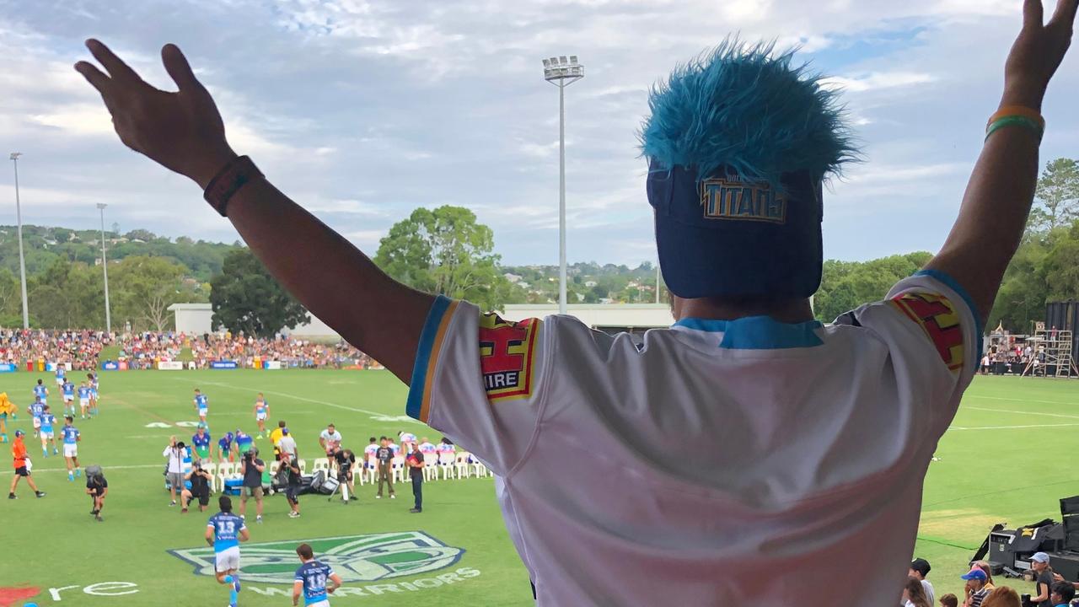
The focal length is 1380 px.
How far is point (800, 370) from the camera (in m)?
1.502
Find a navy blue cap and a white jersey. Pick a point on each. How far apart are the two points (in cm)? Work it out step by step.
Navy blue cap: at (738, 234), depth ≈ 151.4 cm
White jersey: at (739, 429), depth ≈ 149.2 cm
Gap in the image plane ≈ 21.1 cm
Depth gap = 151.4 − 149.2 = 2.2 cm
Straight-line distance = √(gap in the image plane² + depth gap²) = √(21.1² + 2.2²) = 21.2 cm
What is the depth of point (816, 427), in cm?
150.0
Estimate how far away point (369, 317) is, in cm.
149.0
